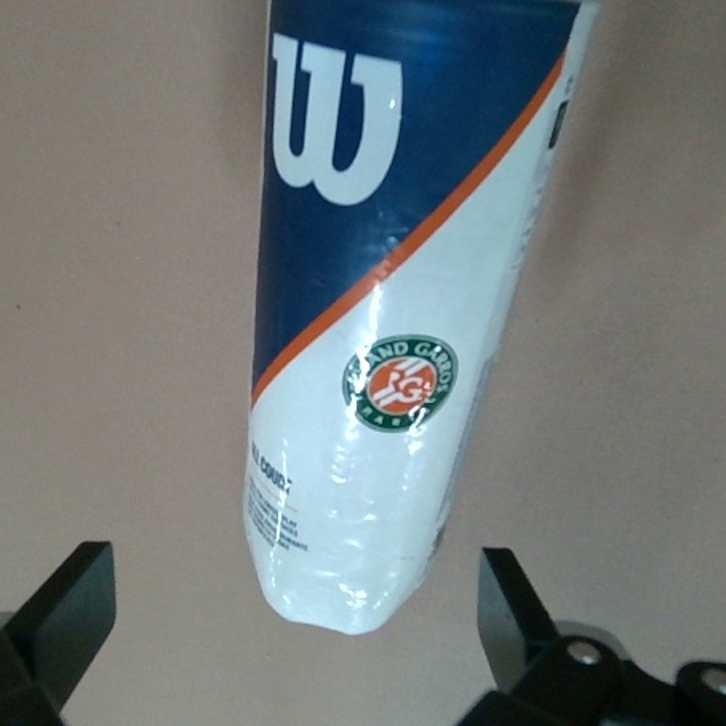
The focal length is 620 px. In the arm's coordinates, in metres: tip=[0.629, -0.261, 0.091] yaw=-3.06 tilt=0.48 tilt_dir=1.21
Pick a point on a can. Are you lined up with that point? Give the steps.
Can: at (421, 77)
Going straight down, the gripper lands at: (318, 517)
Offset right in the image ≈ 0.025 m
Offset up in the image ≈ 0.121 m
Image right, in the arm's axes = (cos(yaw), sin(yaw)) = (cos(-3.06), sin(-3.06)) = (-0.997, -0.082)
Image up, in the arm's axes = (-sin(yaw), cos(yaw)) = (0.082, -0.997)
Move = offset right * image right + offset up * image up = 0.025 * (-0.997, -0.082) + 0.121 * (0.082, -0.997) = (-0.015, -0.123) m
Target = tip + move = (0.629, -0.261) + (-0.015, -0.123) = (0.614, -0.384) m
Length of the move = sqrt((-0.015)^2 + (-0.123)^2) = 0.124 m
Lined up (within 0.02 m)? 0.124 >= 0.02, so no
